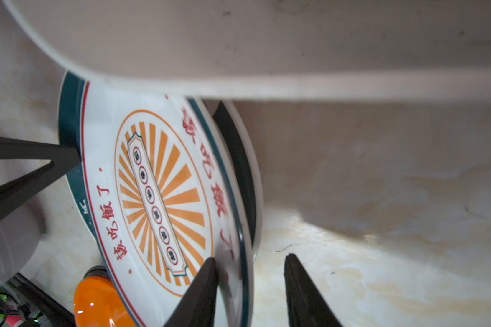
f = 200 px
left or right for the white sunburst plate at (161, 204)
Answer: left
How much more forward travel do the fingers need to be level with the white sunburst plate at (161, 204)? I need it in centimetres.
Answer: 4.6 centimetres
